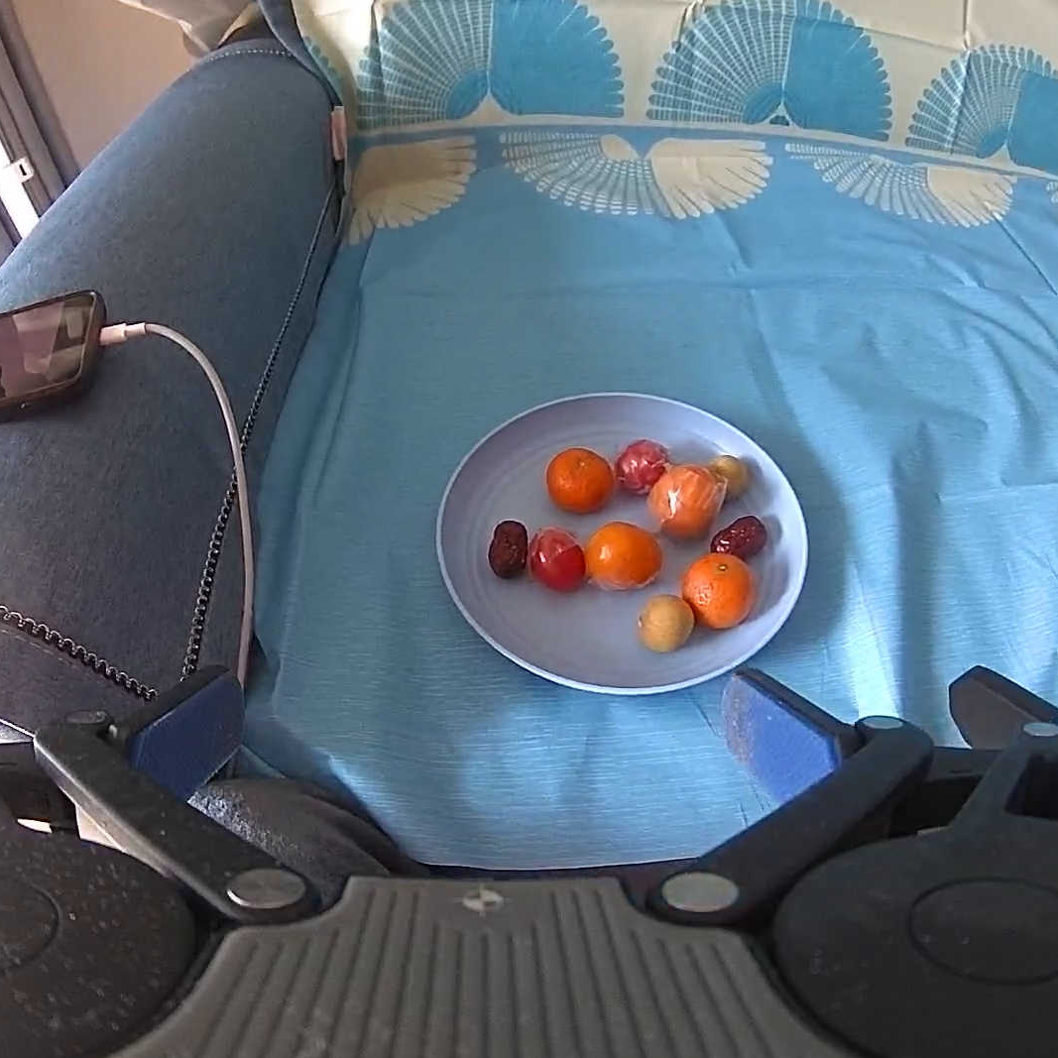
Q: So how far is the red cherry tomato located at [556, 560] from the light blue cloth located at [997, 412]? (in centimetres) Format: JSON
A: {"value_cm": 35.1}
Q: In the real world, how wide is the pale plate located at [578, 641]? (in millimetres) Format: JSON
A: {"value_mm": 200}
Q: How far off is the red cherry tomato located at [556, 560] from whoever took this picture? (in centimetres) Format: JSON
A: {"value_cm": 37.4}
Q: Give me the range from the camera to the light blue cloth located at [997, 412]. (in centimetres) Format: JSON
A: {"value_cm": 43.9}
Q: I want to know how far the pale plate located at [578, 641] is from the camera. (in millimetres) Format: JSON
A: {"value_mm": 365}
